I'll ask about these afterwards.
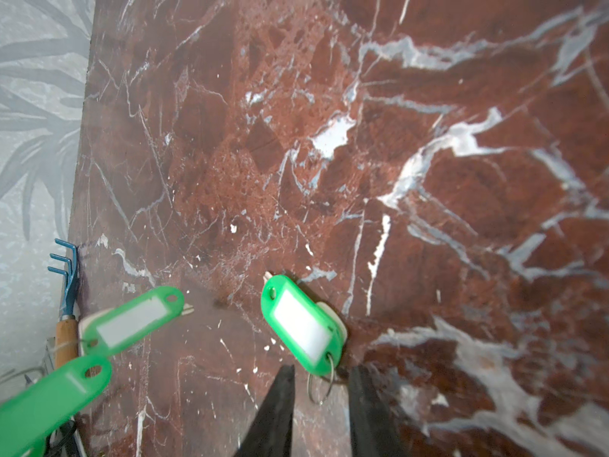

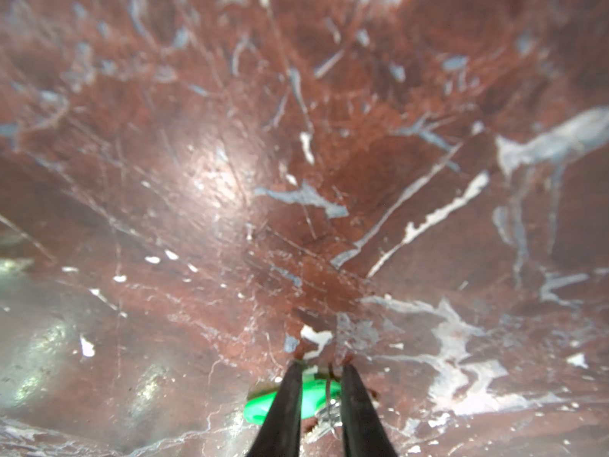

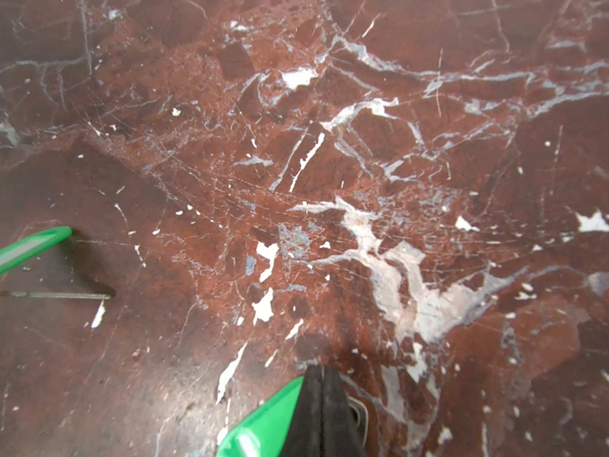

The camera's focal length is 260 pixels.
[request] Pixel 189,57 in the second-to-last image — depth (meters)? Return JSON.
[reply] {"estimate_m": 0.048}
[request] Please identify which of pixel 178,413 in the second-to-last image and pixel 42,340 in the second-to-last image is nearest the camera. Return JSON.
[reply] {"estimate": "pixel 42,340 in the second-to-last image"}
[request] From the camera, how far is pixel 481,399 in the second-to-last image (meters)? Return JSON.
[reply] {"estimate_m": 0.099}
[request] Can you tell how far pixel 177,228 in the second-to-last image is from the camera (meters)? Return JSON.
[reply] {"estimate_m": 0.068}
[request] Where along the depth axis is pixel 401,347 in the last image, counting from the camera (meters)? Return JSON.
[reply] {"estimate_m": 0.100}
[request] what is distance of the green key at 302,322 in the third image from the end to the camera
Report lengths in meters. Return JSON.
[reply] {"estimate_m": 0.109}
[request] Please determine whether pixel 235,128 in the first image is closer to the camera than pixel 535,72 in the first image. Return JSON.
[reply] {"estimate": false}
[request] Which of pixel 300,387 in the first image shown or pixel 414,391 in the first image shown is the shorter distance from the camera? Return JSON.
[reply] {"estimate": "pixel 414,391 in the first image shown"}
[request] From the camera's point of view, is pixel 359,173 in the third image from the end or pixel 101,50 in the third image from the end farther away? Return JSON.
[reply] {"estimate": "pixel 101,50 in the third image from the end"}
